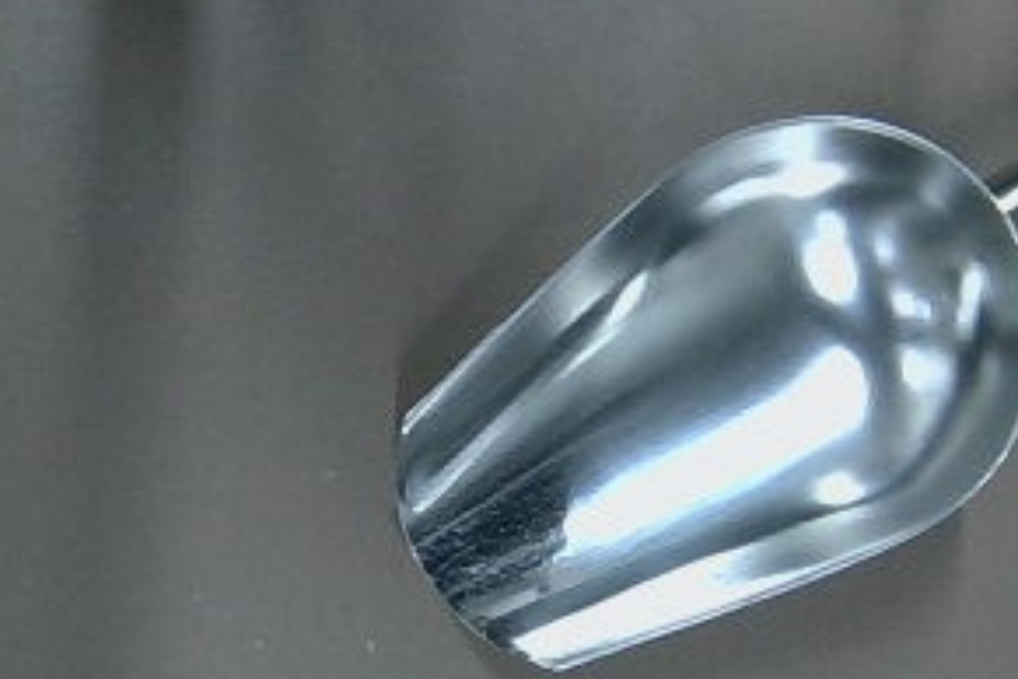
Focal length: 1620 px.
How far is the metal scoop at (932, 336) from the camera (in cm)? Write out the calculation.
True size ≈ 8.8 cm
Edges: (838, 115), (992, 476)
Size in pixels = sqrt((992 - 838)^2 + (476 - 115)^2) = 392 px
Depth = focal length * true size / size in pixels = 1620 * 8.8 / 392 = 36.4 cm
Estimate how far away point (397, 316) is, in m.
0.40
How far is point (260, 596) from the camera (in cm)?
39.3
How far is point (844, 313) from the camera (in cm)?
36.4
